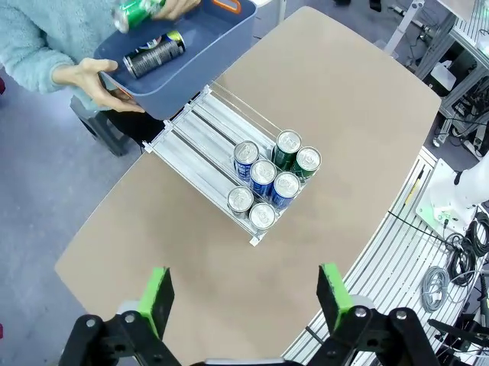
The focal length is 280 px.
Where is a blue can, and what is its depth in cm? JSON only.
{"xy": [247, 152], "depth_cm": 54.3}
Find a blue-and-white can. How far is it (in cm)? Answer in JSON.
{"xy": [263, 171], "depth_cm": 53.1}
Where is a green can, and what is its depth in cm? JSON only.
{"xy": [306, 165], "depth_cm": 53.4}
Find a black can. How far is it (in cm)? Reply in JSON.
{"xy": [141, 61], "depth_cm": 43.9}
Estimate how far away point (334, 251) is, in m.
0.634
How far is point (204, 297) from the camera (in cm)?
60.8
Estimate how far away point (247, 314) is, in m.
0.598
